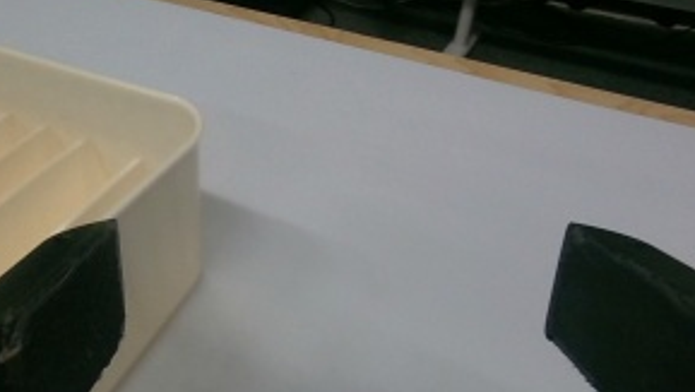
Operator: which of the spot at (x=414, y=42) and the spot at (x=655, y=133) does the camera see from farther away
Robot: the spot at (x=414, y=42)
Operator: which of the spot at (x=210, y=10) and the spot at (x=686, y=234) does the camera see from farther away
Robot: the spot at (x=210, y=10)
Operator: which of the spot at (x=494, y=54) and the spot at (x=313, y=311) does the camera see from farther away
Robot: the spot at (x=494, y=54)
